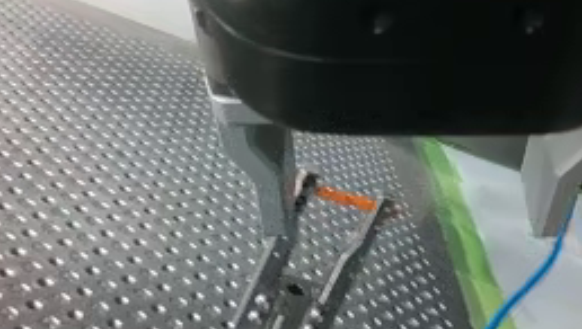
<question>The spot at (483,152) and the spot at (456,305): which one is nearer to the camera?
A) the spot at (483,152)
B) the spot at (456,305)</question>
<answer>B</answer>
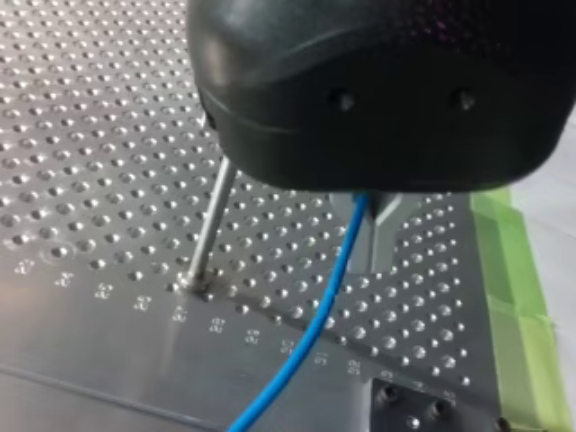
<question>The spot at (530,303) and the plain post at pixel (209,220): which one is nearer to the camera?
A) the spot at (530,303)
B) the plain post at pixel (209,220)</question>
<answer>B</answer>
